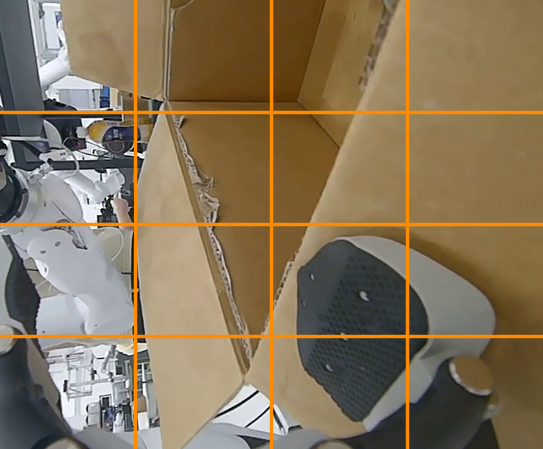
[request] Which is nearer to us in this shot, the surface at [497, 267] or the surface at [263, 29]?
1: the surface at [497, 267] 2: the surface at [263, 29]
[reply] 1
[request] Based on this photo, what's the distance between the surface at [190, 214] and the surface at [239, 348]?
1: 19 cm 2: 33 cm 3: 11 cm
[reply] 3
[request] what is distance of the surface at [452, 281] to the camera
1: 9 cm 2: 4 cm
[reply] 1
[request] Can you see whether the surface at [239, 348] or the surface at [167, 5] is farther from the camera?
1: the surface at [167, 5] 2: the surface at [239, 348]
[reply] 1
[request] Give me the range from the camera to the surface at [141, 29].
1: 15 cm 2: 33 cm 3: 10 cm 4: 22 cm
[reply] 2
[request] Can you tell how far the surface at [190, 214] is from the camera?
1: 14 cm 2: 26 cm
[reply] 2
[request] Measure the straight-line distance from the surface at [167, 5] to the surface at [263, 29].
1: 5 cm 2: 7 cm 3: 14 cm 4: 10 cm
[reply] 4
